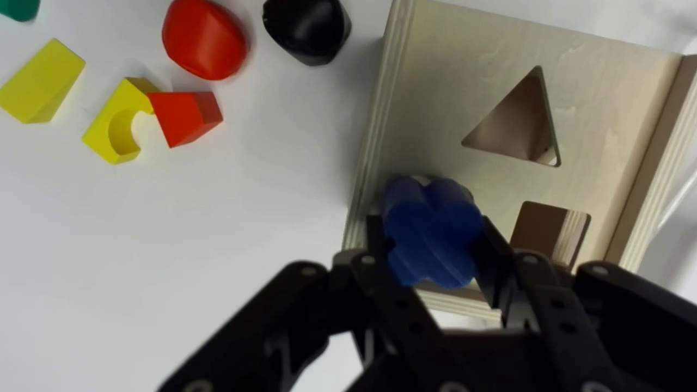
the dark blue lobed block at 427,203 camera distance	161 millimetres.
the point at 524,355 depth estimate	89 millimetres.
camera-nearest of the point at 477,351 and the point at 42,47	The point at 477,351.
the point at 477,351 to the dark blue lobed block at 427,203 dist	78 millimetres.
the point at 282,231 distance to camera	339 millimetres.
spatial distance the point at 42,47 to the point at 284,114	190 millimetres.
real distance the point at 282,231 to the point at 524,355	268 millimetres.
